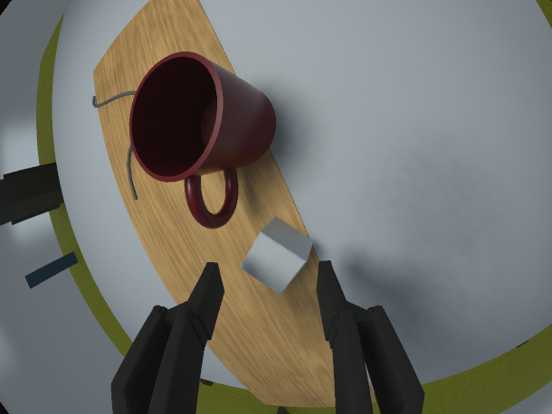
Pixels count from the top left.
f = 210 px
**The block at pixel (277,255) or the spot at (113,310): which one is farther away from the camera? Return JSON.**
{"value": "spot at (113,310)"}

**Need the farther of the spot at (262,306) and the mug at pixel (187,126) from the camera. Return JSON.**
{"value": "spot at (262,306)"}

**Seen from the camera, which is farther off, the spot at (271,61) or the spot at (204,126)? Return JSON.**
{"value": "spot at (204,126)"}

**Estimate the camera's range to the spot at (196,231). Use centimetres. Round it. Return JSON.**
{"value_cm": 21}

